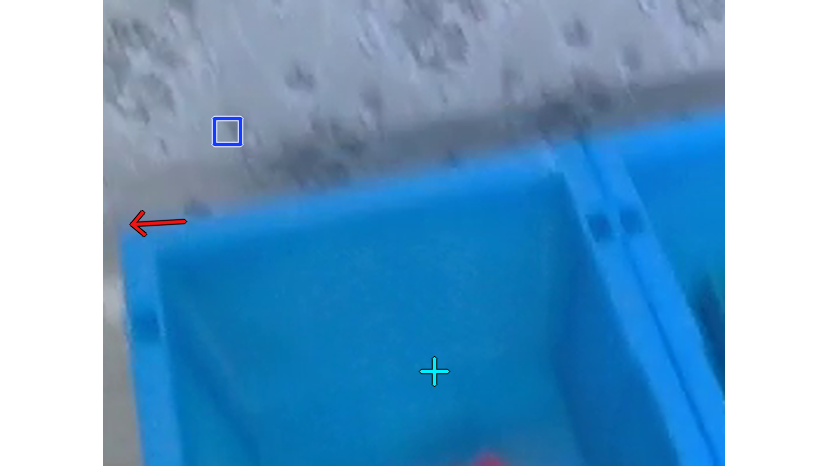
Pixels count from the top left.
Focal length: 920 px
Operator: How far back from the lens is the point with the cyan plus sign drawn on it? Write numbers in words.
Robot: thirty-nine centimetres
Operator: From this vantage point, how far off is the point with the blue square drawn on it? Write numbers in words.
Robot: forty centimetres
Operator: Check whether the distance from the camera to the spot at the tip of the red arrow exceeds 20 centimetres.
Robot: yes
